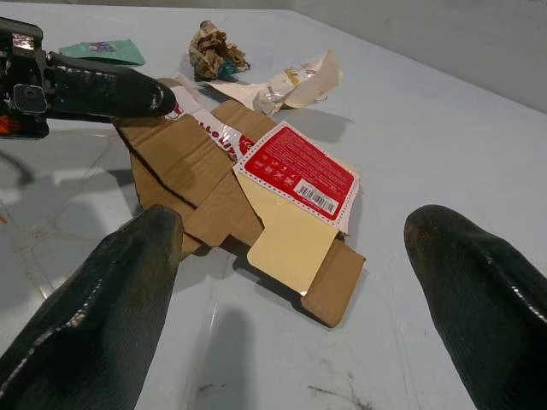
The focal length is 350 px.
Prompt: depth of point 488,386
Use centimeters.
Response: 6.9

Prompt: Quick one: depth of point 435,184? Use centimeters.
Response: 33.7

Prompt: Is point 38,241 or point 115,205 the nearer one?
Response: point 38,241

